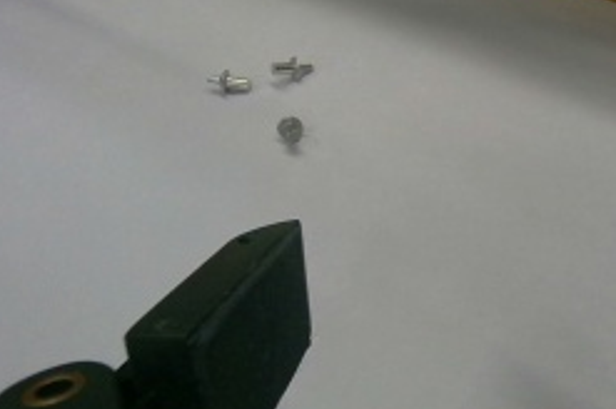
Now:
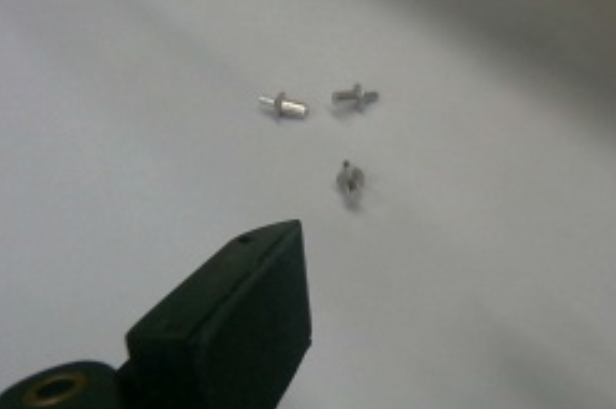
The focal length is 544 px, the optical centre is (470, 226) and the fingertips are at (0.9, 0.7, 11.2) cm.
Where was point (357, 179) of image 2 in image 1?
[297, 128]
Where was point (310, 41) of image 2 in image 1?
[250, 34]
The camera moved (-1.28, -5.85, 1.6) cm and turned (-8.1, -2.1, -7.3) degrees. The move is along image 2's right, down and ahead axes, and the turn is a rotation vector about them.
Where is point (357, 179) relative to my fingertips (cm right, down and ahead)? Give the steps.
Same point in image 1: (297, 128)
Lens distortion: small
Without the rotation = (297, 128) rotated by (8.1, 2.1, 7.3) degrees = (332, 27)
Shift in y = 27 − 179 = -152 px
Pixels from centre = 27 − 226 = -199 px
Depth = (focal length × move down − pixels from centre × move ahead) / shift = (544 × (-5.85) − (-199) × 1.6) / (-152) = (-3182.4 − (-318.4)) / (-152) = -2864 / (-152) = 18.8 cm
Right of the camera = (x − centre x) × depth / focal length = (357 − 470) × 18.8 / 544 = -3.9 cm
Down from the camera = (y − centre y) × depth / focal length = (179 − 226) × 18.8 / 544 = -1.6 cm
Offset = (right, down, depth) − fingertips = (-3.9, -1.6, 18.8) − (0.9, 0.7, 11.2) = (-4.8, -2.3, 7.6) cm
Between the fingers? no
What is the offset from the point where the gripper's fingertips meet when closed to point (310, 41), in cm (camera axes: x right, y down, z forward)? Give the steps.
Same point in image 1: (250, 34)
Lens distortion: small
Without the rotation = (250, 34) rotated by (8.1, 2.1, 7.3) degrees = (292, -81)
Shift in y = -81 − 41 = -122 px
Pixels from centre = -81 − 226 = -307 px
Depth = (focal length × move down − pixels from centre × move ahead) / shift = (544 × (-5.85) − (-307) × 1.6) / (-122) = (-3182.4 − (-491.2)) / (-122) = -2691.2 / (-122) = 22.1 cm
Right of the camera = (x − centre x) × depth / focal length = (310 − 470) × 22.1 / 544 = -6.5 cm
Down from the camera = (y − centre y) × depth / focal length = (41 − 226) × 22.1 / 544 = -7.5 cm
Offset = (right, down, depth) − fingertips = (-6.5, -7.5, 22.1) − (0.9, 0.7, 11.2) = (-7.4, -8.2, 10.9) cm
Between the fingers? no
